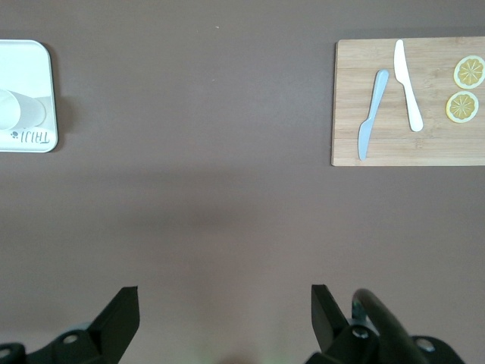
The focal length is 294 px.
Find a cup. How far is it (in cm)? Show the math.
Position in the image: (19, 110)
Edge pixels: (22, 95), (22, 127)
Span in pixels = 127 − 95 = 32 px
True span ≈ 6.3 cm
Depth = focal length × true span / span in pixels = 294 × 6.3 / 32 = 57.9 cm
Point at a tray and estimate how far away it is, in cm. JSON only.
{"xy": [31, 61], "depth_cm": 58.3}
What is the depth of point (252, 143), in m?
0.60
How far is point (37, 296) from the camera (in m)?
0.68
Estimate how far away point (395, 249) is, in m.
0.63
